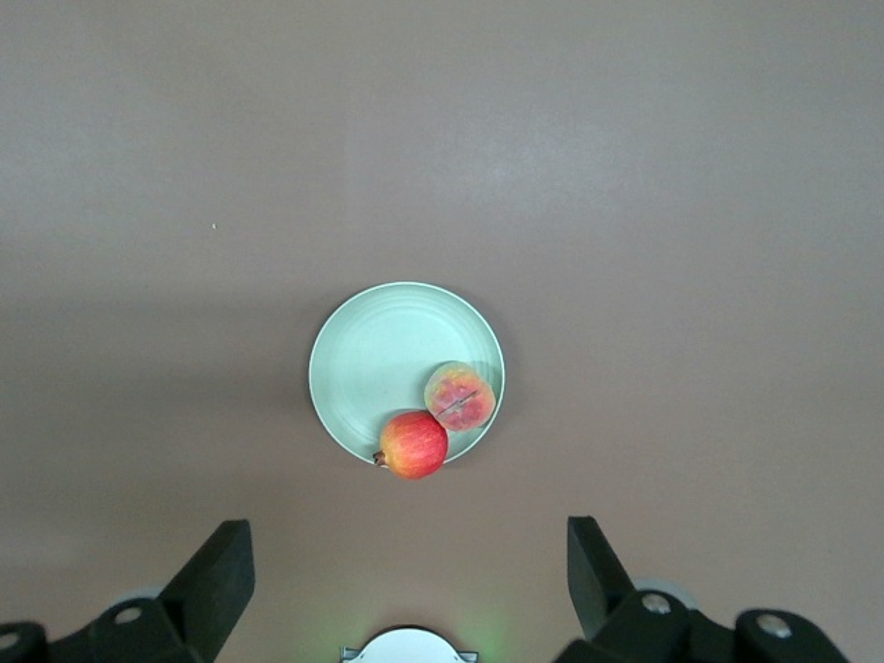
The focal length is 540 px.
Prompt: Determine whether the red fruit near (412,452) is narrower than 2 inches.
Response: No.

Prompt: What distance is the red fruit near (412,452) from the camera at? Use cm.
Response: 59.7

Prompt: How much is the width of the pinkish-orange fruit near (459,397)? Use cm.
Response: 7.9

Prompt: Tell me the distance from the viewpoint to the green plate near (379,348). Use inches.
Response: 24.6

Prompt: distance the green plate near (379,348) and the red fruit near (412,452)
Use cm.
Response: 12.5

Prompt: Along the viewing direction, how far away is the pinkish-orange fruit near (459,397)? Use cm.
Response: 58.6

